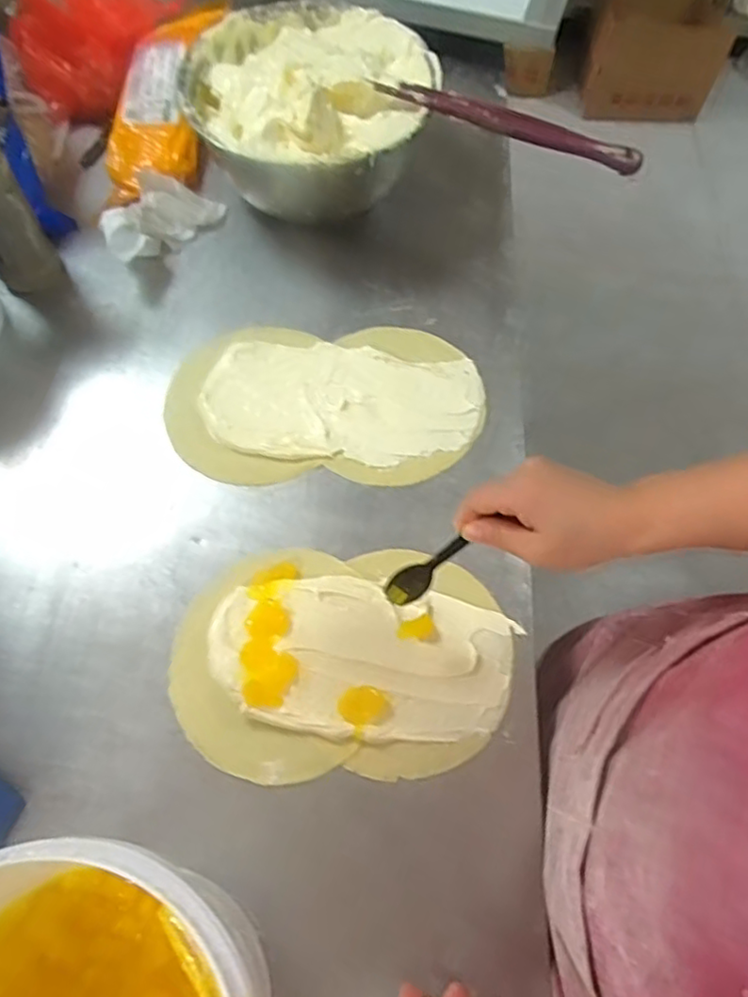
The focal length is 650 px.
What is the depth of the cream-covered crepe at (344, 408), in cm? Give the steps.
Edge pixels: (164, 406), (486, 406)
Physical span ~ 30.7 cm
Span in the image = 486 - 164 = 322 px
Depth = focal length * physical span / span in the image = 650 * 30.7 / 322 = 62.0 cm
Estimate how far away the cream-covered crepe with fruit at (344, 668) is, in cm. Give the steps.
Edge pixels: (169, 668), (513, 668)
Physical span ~ 27.6 cm
Span in the image = 513 - 169 = 344 px
Depth = focal length * physical span / span in the image = 650 * 27.6 / 344 = 52.2 cm
